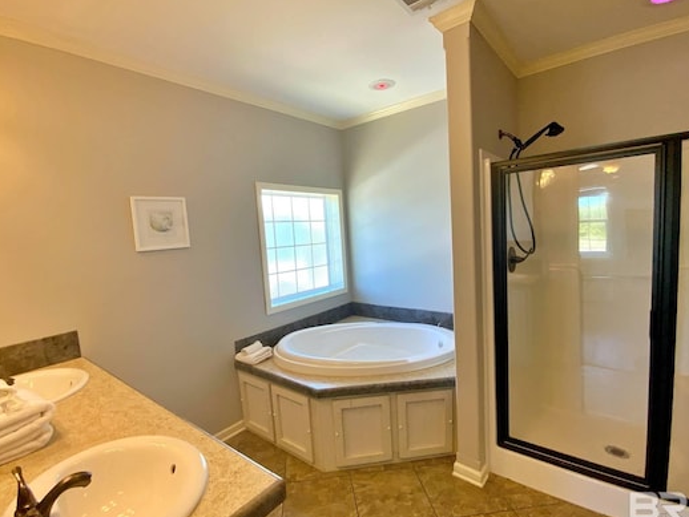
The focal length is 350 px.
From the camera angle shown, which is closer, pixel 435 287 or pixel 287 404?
pixel 287 404

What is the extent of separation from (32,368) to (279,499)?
5.39 feet

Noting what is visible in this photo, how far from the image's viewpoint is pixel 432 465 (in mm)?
2157

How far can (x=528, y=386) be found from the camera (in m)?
2.26

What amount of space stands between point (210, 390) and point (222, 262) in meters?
0.91

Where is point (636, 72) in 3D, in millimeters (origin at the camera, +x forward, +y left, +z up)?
(2127, -1727, 1104)

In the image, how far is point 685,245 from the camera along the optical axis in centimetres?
167

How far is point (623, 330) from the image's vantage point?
2.23 m

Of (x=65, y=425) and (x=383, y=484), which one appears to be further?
(x=383, y=484)

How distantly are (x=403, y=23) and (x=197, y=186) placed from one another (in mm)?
1592

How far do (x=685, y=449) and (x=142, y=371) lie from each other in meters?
2.92

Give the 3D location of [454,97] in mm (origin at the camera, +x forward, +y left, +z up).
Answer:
(1814, -559, 824)

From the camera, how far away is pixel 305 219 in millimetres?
3332

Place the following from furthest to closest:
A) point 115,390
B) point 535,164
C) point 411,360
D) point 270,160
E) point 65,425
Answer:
1. point 270,160
2. point 411,360
3. point 535,164
4. point 115,390
5. point 65,425

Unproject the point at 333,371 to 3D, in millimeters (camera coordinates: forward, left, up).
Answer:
(2246, 76, -727)

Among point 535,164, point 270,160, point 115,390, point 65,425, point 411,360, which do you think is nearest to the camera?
point 65,425

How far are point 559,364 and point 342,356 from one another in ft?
5.37

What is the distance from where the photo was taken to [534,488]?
1.94 metres

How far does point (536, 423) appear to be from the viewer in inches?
86.2

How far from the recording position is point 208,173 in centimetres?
243

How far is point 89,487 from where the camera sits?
0.99 meters

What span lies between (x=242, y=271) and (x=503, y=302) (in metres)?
1.80

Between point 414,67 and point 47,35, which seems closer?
point 47,35
